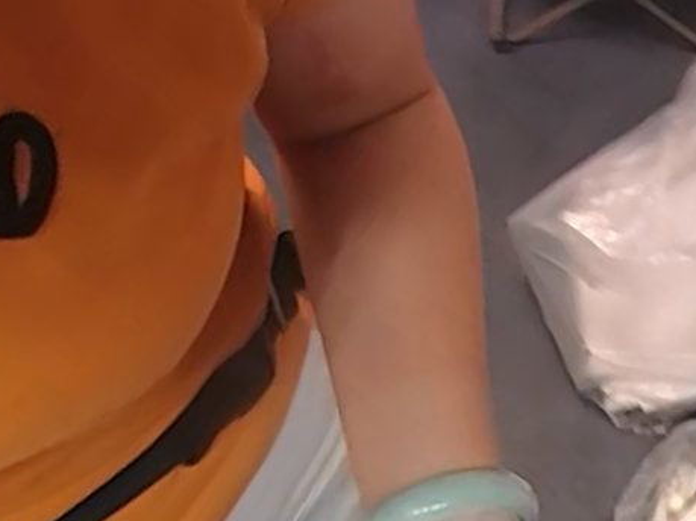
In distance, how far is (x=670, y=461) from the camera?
1300 mm

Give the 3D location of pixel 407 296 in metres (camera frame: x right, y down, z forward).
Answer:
(0.022, 0.013, 0.342)

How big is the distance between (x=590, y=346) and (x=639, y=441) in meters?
0.215

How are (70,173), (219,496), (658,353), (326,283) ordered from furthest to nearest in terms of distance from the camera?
1. (658,353)
2. (219,496)
3. (326,283)
4. (70,173)

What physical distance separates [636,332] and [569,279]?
12.3 cm

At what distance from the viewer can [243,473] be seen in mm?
436

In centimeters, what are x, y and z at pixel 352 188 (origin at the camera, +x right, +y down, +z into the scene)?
(0.2, -2.8, 35.7)

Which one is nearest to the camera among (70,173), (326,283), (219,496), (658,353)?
(70,173)

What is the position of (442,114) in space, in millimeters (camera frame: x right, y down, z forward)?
(39, -60, 379)

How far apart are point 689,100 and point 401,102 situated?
1143mm

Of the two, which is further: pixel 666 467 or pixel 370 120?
pixel 666 467

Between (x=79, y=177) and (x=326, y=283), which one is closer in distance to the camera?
(x=79, y=177)

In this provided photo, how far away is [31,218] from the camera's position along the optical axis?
0.213 metres

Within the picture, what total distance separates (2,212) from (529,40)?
186.4 cm

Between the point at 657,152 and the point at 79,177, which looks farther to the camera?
the point at 657,152

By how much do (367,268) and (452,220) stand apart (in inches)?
1.64

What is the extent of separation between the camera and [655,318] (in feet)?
4.206

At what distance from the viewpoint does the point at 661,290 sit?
1.275 metres

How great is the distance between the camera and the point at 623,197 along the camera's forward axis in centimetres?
139.3

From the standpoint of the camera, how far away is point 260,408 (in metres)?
0.422

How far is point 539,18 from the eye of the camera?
6.411 ft

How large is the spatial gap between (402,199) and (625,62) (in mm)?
1663

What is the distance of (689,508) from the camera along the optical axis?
1.266 meters
